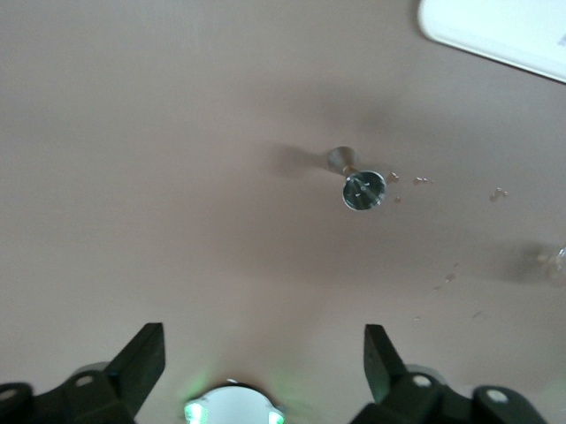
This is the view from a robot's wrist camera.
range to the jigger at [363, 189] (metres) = 0.369
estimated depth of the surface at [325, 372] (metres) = 0.658
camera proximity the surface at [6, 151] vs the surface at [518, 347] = surface at [6, 151]
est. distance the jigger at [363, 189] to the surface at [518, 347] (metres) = 0.547
